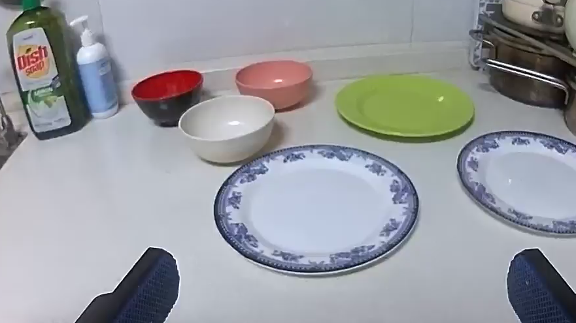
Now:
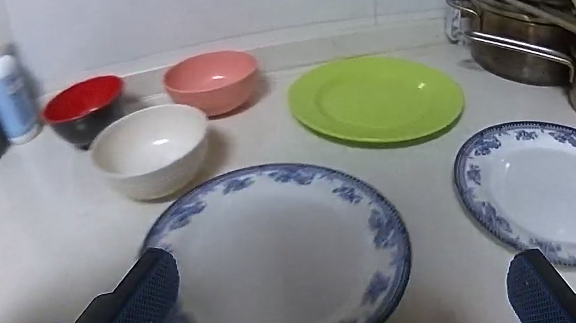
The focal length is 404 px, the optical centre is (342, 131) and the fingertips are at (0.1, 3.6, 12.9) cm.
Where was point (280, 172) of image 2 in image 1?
[326, 151]
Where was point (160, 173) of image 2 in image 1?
[237, 140]
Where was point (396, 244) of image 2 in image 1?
[408, 202]
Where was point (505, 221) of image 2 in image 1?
[491, 196]
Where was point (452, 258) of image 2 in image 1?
[450, 216]
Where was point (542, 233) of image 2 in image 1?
[520, 207]
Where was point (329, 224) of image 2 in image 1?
[360, 187]
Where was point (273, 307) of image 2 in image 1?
[315, 235]
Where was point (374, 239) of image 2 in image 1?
[393, 198]
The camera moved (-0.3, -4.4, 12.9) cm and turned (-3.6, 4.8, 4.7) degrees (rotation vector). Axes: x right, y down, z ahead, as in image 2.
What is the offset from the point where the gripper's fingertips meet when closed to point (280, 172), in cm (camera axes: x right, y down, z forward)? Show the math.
In image 1: (326, 151)
Lens distortion: small
Without the rotation = (326, 151) rotated by (3.6, -4.8, -4.7) degrees = (293, 128)
Disparity in y = 128 - 172 = -44 px
Pixels from centre = 128 - 131 = -3 px
Depth = (focal length × move down - pixels from centre × move ahead) / disparity = (404 × (-4.4) - (-3) × 12.9) / (-44) = (-1777.6 - (-38.7)) / (-44) = -1738.9 / (-44) = 39.5 cm
Right of the camera ≈ -6.2 cm
Down from the camera ≈ 4.1 cm
Offset = (right, down, depth) - fingertips = (-6.2, 4.1, 39.5) - (0.1, 3.6, 12.9) = (-6.3, 0.5, 26.6) cm
Would the fingertips close on that exact spot? no
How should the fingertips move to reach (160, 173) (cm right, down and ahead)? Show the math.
In image 1: (237, 140)
Lens distortion: too large to triangulate
Depth by eye ≈ 33.5 cm
Right of the camera ≈ -16.3 cm
Down from the camera ≈ 3.8 cm
Offset = (right, down, depth) - fingertips = (-16.3, 3.8, 33.5) - (0.1, 3.6, 12.9) = (-16.4, 0.2, 20.6) cm
Would the fingertips close on that exact spot? no
